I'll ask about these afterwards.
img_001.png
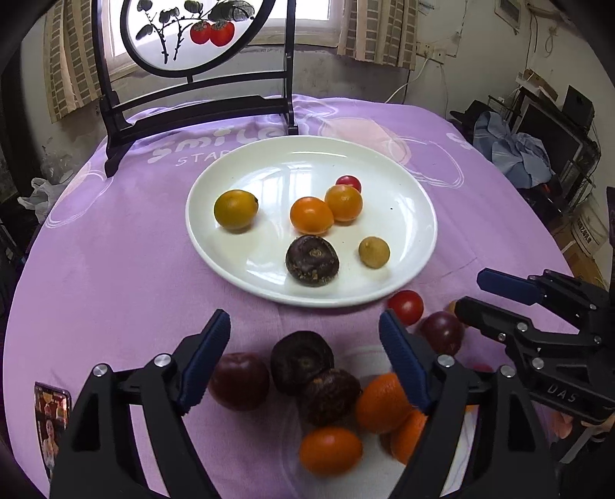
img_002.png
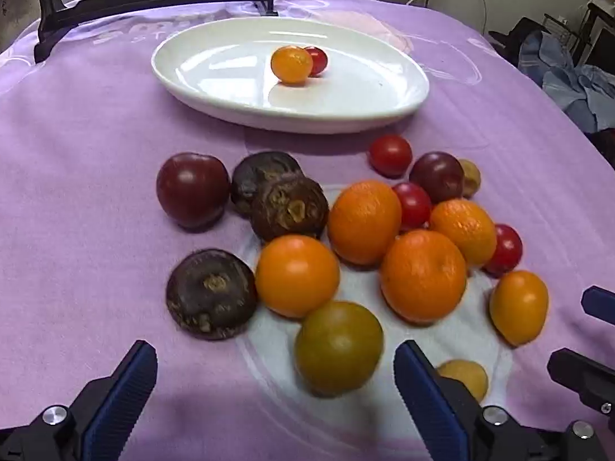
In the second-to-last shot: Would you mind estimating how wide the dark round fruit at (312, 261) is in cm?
4.3
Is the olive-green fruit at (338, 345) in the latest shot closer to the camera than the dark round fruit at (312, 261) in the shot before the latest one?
yes
